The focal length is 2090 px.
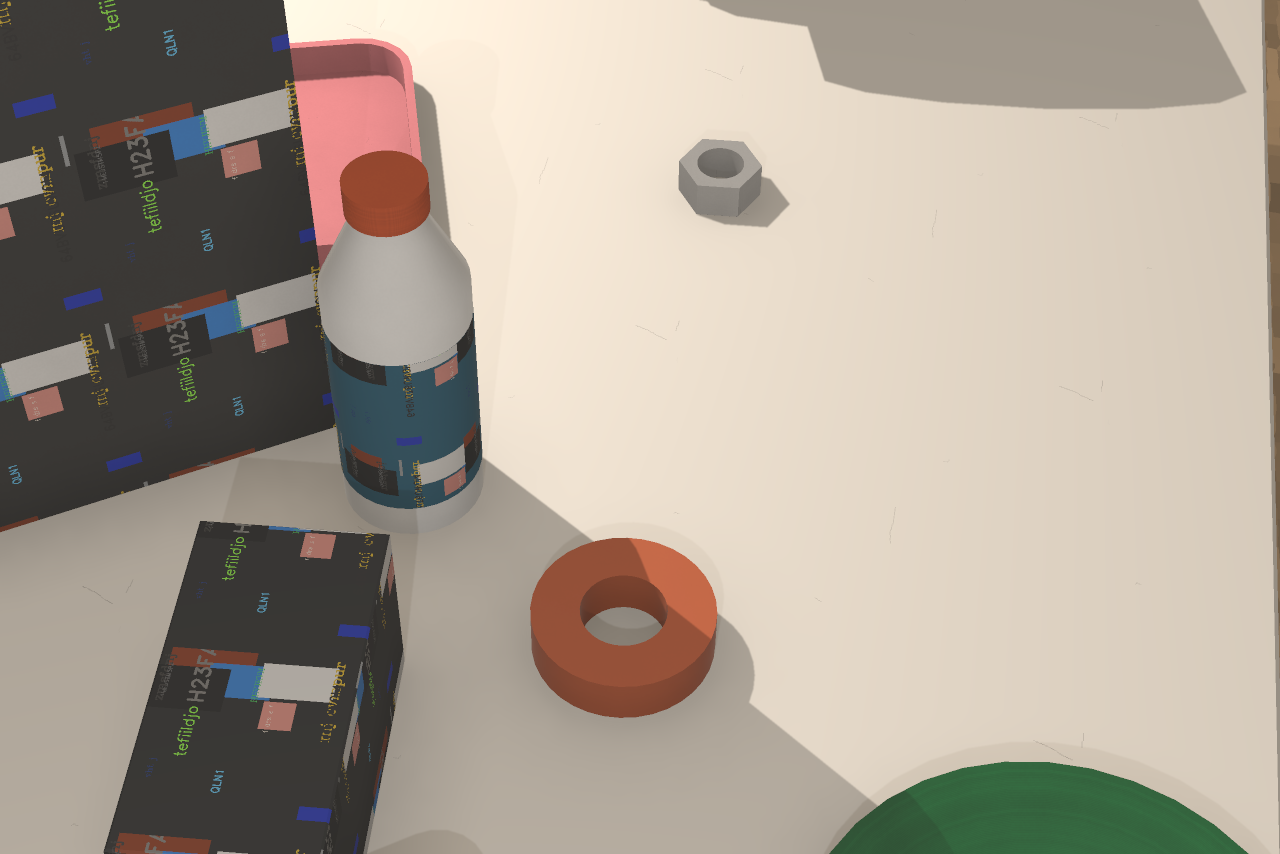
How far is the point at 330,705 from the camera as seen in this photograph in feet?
2.179

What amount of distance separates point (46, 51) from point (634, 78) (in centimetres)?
38.4

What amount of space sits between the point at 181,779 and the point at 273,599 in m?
0.073

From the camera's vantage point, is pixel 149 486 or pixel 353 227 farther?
pixel 149 486

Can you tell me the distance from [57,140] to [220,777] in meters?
0.217

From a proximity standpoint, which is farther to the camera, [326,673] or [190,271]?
[190,271]

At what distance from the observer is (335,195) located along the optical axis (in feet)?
3.067

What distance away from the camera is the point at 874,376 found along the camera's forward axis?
868 millimetres

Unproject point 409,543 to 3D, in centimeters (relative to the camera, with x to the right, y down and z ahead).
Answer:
(-8.9, 4.5, 80.4)

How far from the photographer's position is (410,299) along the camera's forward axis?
72.4 centimetres

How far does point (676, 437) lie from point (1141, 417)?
0.190m

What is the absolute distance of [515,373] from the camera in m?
0.866

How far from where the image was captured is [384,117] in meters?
0.972

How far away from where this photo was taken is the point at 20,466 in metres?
0.785

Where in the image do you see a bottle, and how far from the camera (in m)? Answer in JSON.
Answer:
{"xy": [401, 352], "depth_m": 0.734}

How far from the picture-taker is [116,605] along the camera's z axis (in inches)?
30.79

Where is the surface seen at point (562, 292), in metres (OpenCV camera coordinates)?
(-0.033, -0.058, 0.899)

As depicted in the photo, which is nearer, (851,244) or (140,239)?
(140,239)
